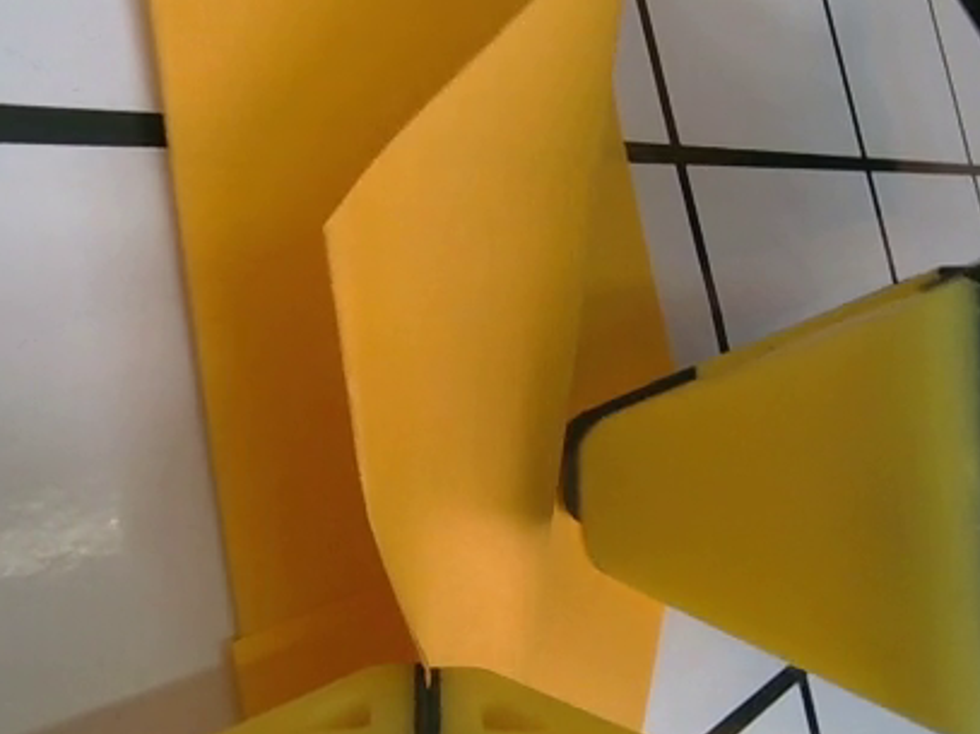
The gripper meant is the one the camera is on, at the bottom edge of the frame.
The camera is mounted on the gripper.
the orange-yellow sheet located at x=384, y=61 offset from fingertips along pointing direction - 6.5 cm.
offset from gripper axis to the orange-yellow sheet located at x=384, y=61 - Left 0.6 cm, up 5.2 cm.
